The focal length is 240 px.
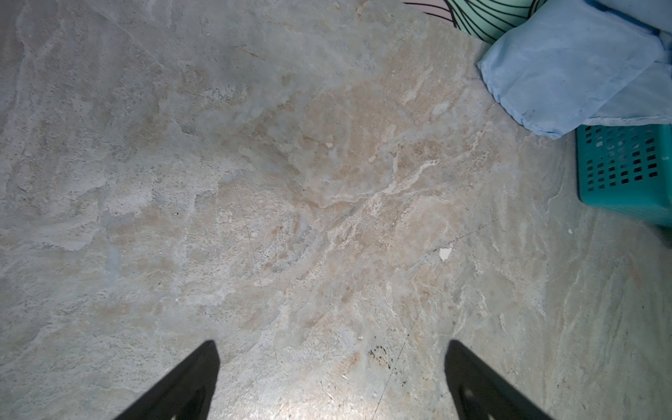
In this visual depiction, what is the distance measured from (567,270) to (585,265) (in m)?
0.05

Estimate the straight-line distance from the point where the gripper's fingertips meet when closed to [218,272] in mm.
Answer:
162

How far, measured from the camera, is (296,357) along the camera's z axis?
0.23 metres

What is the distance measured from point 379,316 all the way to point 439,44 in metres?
0.35

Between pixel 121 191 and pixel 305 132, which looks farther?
pixel 305 132

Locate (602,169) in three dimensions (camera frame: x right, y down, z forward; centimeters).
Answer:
(41.3, -6.5, 35.8)

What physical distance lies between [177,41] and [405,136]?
263mm

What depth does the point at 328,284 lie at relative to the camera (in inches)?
9.71

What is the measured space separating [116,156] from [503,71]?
0.48 meters

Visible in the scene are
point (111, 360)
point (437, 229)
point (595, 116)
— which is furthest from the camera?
point (595, 116)

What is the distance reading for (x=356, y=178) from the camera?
27.3cm

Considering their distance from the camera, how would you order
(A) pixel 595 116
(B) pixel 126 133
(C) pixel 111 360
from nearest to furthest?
1. (C) pixel 111 360
2. (B) pixel 126 133
3. (A) pixel 595 116

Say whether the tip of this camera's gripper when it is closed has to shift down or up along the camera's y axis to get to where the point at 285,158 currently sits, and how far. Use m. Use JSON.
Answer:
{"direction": "up", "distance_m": 0.107}

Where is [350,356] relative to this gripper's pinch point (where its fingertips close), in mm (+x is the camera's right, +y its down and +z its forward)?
(21, 85, 149)

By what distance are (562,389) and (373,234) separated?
353mm

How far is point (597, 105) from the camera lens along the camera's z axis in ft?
1.04

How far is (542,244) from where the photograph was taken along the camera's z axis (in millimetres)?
352

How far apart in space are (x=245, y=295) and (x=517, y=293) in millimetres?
357

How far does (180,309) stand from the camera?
0.677ft

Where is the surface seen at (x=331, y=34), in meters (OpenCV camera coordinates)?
(0.001, -0.204, 0.284)

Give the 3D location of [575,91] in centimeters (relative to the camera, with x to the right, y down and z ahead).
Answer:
(33.3, -15.8, 32.1)

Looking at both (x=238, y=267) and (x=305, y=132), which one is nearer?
(x=238, y=267)

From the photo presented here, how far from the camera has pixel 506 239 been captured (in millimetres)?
332

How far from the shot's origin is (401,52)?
12.35 inches

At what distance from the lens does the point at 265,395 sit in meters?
0.22

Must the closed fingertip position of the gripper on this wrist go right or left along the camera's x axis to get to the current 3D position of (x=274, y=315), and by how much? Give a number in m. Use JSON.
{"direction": "left", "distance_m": 0.054}
